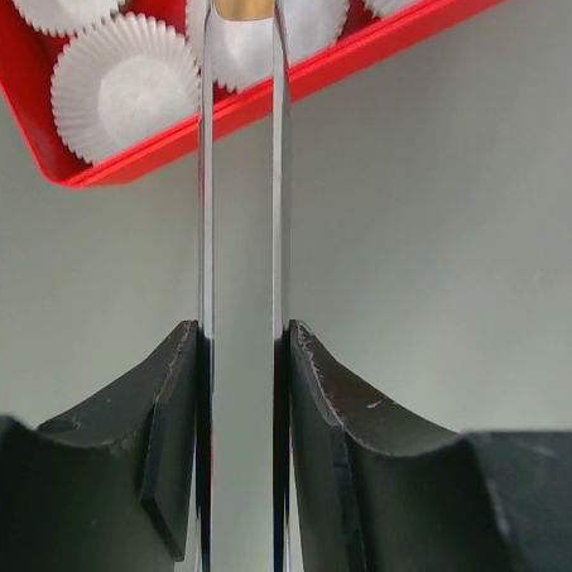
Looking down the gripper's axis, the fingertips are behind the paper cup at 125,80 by 16.7 cm.
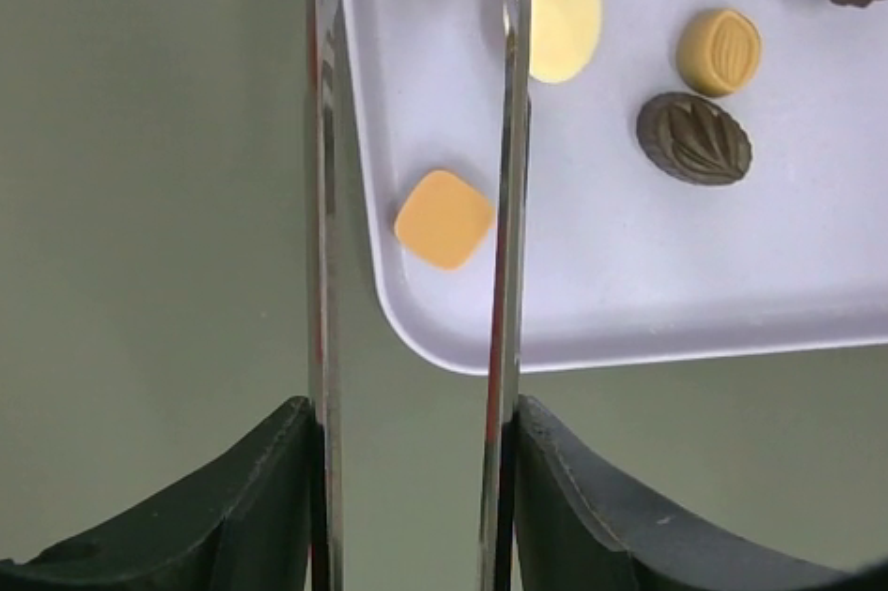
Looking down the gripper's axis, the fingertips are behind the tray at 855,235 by 9.2 cm.
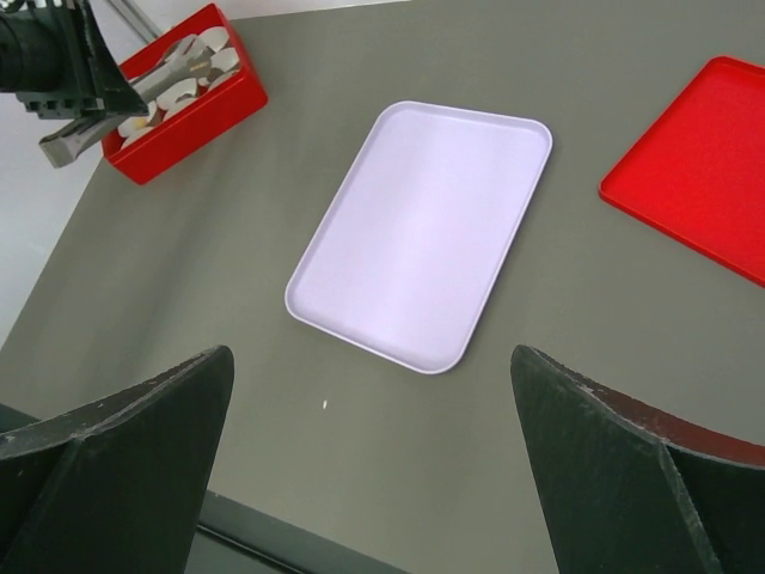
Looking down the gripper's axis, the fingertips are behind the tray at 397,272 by 26.8 cm.
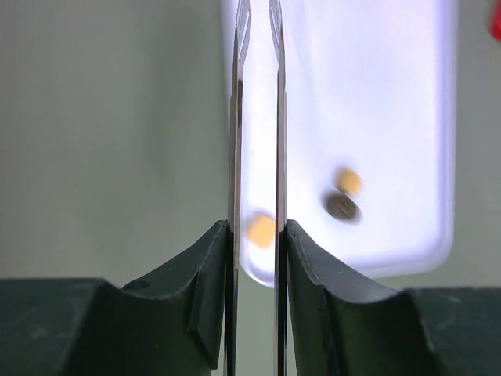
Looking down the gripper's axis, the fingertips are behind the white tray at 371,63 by 20.3 cm.
